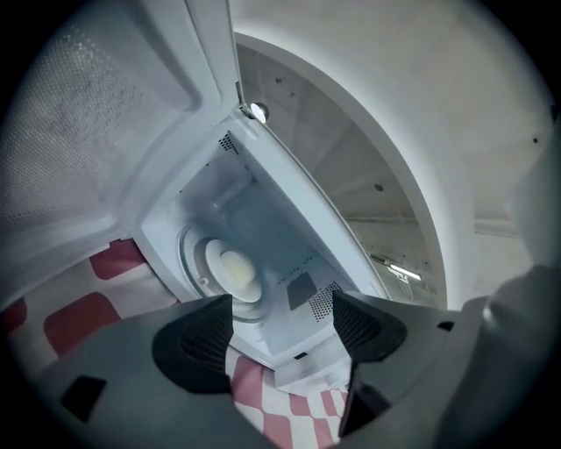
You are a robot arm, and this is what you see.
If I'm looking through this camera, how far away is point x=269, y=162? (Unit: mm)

136 millimeters, roughly.

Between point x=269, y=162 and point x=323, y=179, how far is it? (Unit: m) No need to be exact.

About 4.21 meters.

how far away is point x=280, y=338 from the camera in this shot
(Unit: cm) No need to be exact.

That's 19 centimeters.

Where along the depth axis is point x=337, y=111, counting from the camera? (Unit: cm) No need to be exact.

I'd say 196 centimeters.

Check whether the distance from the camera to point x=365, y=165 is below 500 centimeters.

Yes.

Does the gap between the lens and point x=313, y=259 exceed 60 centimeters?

No.

